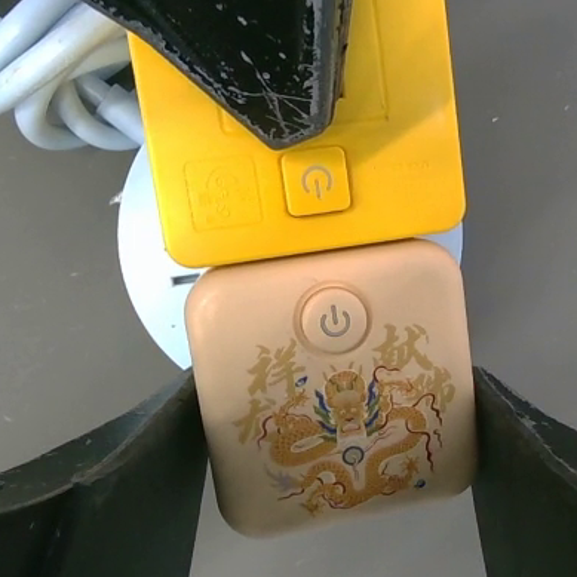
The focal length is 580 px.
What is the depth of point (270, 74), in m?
0.085
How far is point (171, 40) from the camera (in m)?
0.080
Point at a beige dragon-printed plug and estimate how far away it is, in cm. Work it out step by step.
Location: (332, 367)
Endpoints: (202, 408), (471, 367)
Apparent size = sqrt((471 - 202)^2 + (408 - 367)^2) = 272 px
Physical size ≈ 5.5 cm
Depth = focal length * physical size / apparent size = 580 * 5.5 / 272 = 11.7 cm
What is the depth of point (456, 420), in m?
0.122
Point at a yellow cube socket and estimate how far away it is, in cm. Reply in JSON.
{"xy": [378, 178], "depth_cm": 11.1}
